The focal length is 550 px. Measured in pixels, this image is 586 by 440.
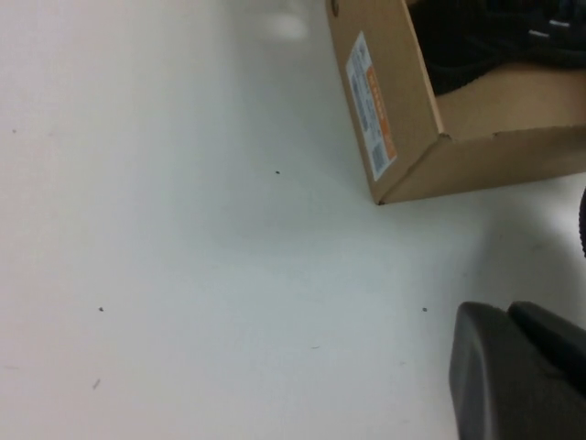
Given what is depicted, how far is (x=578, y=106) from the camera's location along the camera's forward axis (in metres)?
0.519

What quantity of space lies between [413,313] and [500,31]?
0.759 feet

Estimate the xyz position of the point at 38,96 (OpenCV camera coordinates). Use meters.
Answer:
(-0.200, -0.108, 0.447)

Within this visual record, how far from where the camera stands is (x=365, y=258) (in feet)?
1.466

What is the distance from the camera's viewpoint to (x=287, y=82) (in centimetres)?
48.6

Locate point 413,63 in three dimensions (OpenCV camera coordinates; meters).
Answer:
(0.080, -0.109, 0.360)

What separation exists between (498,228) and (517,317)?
0.394m

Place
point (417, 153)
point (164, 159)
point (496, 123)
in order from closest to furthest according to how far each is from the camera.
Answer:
point (417, 153) < point (164, 159) < point (496, 123)

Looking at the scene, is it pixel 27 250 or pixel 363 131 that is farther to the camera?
pixel 363 131

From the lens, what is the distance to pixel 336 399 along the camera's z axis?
409 mm

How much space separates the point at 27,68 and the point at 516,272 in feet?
1.420

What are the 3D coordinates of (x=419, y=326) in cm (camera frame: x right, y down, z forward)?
(10.2, 7.4, 43.6)

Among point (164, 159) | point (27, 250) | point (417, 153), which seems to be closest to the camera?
point (417, 153)

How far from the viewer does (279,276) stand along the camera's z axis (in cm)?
43.1

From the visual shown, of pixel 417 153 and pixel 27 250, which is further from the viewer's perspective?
pixel 27 250

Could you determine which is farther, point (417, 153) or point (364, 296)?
point (364, 296)

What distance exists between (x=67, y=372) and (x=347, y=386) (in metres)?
0.199

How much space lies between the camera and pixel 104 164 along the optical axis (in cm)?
43.7

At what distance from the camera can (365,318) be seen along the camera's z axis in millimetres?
431

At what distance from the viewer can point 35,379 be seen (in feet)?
1.252

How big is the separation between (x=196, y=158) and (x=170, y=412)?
19.6 centimetres

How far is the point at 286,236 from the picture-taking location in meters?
0.442

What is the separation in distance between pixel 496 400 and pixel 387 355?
14.23 inches
